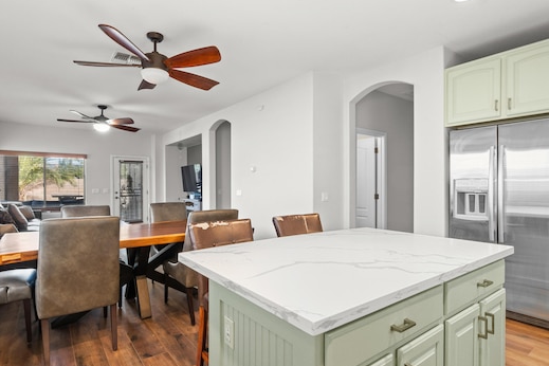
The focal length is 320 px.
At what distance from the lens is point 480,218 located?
2.95 meters

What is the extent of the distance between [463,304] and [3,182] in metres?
8.23

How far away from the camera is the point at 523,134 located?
8.97 feet

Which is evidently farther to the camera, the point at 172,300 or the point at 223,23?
the point at 172,300

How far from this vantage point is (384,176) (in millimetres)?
4908

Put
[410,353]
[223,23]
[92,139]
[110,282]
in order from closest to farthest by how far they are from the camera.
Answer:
[410,353]
[110,282]
[223,23]
[92,139]

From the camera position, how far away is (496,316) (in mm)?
1621

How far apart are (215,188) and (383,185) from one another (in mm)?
2990

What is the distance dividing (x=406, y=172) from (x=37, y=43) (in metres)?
5.08

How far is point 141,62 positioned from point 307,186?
219 centimetres

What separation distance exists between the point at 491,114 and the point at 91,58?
3.88 meters

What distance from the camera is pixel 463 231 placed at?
305cm

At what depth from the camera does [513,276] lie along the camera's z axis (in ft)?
9.22

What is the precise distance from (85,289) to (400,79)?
11.5 feet

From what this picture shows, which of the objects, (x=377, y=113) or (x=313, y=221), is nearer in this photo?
(x=313, y=221)

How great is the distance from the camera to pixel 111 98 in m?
4.73

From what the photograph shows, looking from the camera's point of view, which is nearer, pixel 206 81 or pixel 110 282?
pixel 110 282

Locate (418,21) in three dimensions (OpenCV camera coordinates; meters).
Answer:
(1.17, -1.32, 2.69)

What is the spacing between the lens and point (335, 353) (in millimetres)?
885

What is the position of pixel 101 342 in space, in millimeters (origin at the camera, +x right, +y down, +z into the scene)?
(-1292, 1184, 2253)

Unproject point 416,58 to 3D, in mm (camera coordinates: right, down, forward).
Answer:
(1454, -1285, 3385)

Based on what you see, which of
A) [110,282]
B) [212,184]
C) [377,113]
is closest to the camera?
[110,282]

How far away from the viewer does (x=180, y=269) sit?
2.62 metres
